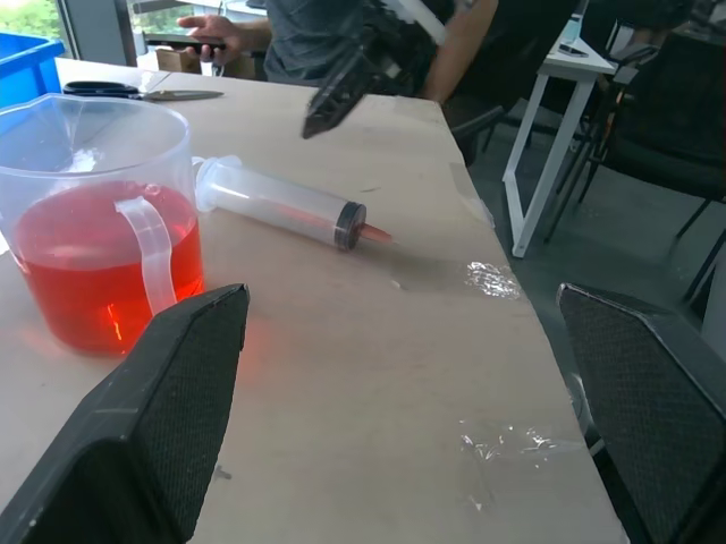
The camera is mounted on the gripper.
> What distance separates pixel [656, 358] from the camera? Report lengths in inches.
Maybe 2.7 inches.
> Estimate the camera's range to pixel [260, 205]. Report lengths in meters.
The depth is 0.326 meters.
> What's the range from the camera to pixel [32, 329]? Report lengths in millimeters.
Looks like 230 millimeters.
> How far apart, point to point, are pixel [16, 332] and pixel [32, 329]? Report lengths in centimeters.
Close to 0.7 centimeters.
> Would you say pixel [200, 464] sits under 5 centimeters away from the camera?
no
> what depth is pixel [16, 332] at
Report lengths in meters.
The camera is 0.227 meters from pixel [16, 332].
